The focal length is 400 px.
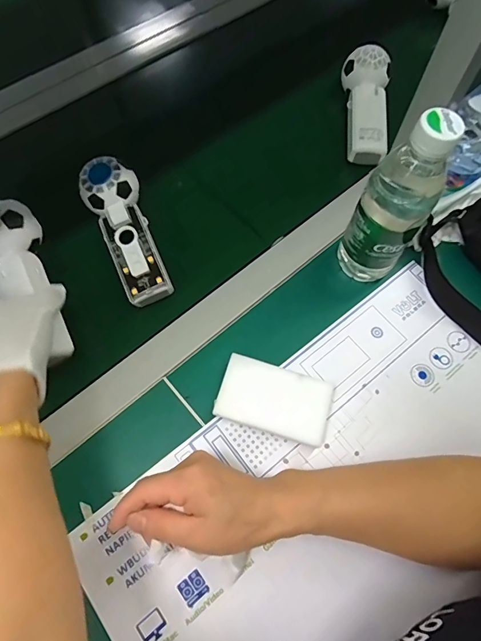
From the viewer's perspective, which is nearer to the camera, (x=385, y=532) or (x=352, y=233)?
(x=385, y=532)

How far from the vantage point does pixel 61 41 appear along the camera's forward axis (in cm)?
94.3

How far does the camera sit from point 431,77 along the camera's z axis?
1.304 feet

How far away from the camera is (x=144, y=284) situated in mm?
410

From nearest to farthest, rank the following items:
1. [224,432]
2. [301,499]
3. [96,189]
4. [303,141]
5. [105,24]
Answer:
[301,499] → [224,432] → [96,189] → [303,141] → [105,24]

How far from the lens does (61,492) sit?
0.345 metres

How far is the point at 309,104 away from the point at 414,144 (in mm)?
393

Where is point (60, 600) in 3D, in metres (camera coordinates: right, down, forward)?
(-0.105, 0.164, 0.232)

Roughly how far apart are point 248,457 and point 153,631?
5.87 inches

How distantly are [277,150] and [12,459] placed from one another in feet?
2.033

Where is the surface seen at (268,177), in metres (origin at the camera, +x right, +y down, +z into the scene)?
(0.052, -0.263, 0.729)

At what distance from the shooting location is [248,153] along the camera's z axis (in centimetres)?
73.6

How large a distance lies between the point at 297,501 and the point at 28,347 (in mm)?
234

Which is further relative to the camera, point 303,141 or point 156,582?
point 303,141

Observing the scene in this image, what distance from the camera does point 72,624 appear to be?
232mm

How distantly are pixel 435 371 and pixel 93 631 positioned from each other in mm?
373

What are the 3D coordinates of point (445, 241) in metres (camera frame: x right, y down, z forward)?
(0.235, -0.090, 0.457)

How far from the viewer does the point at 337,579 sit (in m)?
0.339

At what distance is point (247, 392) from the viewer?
36.7 centimetres

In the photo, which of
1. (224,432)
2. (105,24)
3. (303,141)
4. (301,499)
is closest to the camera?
(301,499)

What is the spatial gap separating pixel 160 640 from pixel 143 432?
0.161m

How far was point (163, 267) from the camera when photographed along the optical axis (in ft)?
1.365
